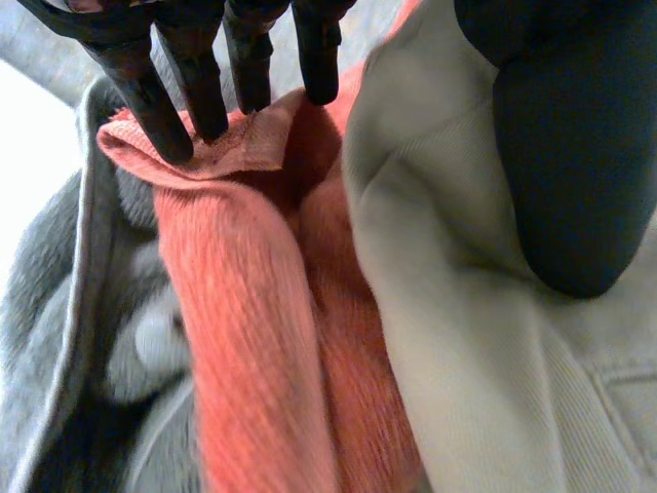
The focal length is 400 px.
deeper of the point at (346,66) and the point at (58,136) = point at (346,66)
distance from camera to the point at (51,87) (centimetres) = 43.1
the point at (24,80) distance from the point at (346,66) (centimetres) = 34.6
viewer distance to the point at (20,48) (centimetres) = 40.9
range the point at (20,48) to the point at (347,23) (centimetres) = 34.5
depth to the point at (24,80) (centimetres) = 41.4
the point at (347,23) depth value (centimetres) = 46.0
